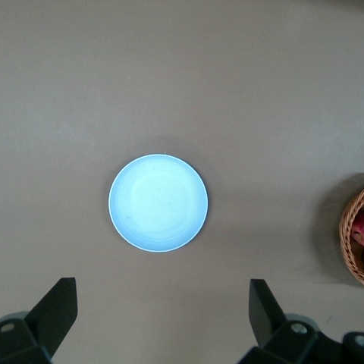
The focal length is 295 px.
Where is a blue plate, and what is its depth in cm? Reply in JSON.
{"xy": [158, 202], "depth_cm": 60.5}
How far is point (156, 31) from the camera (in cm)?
58.5
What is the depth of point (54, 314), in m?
0.124
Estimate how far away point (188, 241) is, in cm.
59.7
